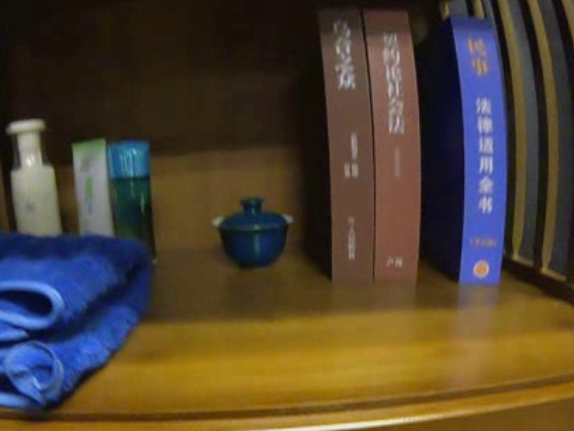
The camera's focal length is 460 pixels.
Operator: Say whether the surface at [425, 273] is located less than 20 centimetres from the camera that shot this.
Robot: no
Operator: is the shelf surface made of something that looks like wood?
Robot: Yes, it looks like wood.
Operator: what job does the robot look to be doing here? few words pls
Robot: Possibly tidying a shelf
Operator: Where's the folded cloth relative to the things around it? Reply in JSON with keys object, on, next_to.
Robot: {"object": "blue towel", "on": "wooden shelf", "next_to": "bottles and tube"}
Operator: If I'm looking through this camera, how far away is the surface at [521, 197]?
Robot: roughly 39.5 centimetres
Operator: Guess how far the spot located at [317, 355] is from the lens.
Robot: roughly 23.2 centimetres
Operator: What's the camera's distance to the small lidded cup located at [253, 233]?
Robot: roughly 39.9 centimetres
